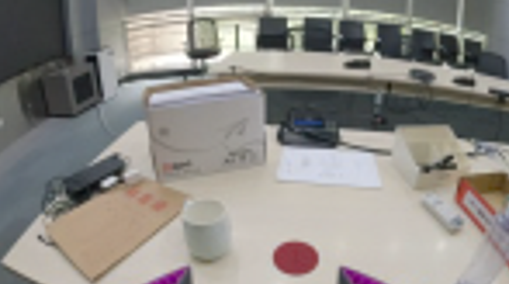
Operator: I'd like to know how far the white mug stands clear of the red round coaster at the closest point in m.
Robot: 0.09 meters
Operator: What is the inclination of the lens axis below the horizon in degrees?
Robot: 26°
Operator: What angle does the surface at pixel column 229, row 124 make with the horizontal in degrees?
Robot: 90°
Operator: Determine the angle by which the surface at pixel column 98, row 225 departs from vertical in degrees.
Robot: 86°
